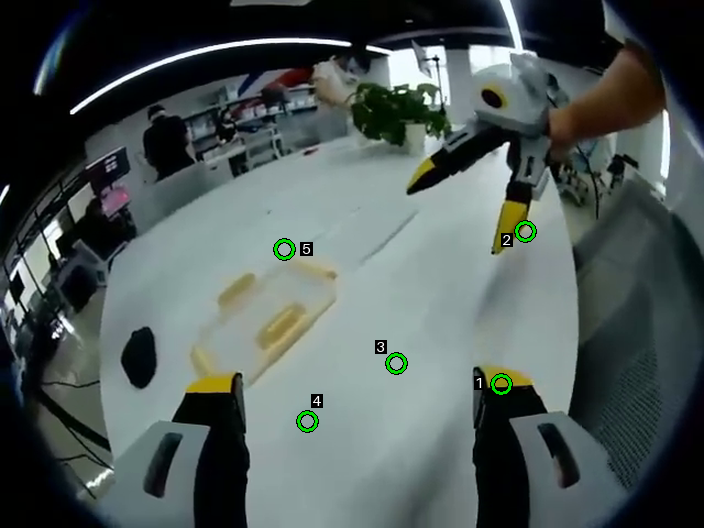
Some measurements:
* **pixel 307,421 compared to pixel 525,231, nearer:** pixel 307,421
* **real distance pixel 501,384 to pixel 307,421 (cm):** 15.3
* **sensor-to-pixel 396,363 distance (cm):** 19.6
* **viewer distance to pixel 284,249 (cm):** 36.7
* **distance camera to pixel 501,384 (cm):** 8.0
